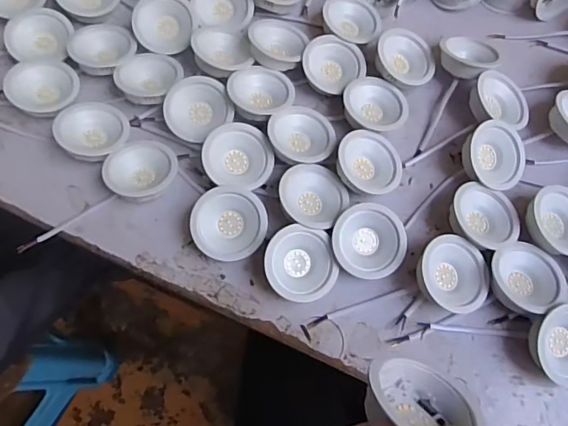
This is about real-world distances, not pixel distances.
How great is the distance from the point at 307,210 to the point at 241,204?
0.222 ft

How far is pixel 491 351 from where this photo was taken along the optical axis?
460 mm

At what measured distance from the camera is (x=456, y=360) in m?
0.460

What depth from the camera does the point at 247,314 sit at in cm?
48.6

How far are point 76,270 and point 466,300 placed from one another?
0.637m

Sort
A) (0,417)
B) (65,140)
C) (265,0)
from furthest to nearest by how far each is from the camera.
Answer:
(0,417), (265,0), (65,140)

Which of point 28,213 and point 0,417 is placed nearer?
point 28,213

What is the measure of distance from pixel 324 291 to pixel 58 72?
0.383 m

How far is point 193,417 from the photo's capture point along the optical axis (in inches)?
47.72

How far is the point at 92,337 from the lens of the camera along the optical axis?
1.271m

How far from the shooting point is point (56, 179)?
0.547 meters

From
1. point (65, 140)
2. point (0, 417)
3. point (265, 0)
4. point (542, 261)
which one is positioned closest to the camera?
point (542, 261)

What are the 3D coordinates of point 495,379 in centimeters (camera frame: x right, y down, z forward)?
(19.9, 15.6, 45.4)

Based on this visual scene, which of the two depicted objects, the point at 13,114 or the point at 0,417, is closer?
the point at 13,114

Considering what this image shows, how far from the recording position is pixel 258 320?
0.485m

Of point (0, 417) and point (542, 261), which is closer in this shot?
point (542, 261)

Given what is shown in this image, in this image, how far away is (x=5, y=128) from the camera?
569 mm

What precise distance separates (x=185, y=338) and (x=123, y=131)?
2.668ft

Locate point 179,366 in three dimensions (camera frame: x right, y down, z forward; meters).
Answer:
(-0.251, 0.371, 1.233)

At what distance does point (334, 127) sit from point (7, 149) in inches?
14.33

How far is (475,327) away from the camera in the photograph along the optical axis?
0.465 m

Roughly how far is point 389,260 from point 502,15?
35.6cm

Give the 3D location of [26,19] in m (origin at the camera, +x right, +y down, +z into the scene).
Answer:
(-0.297, -0.225, 0.576)
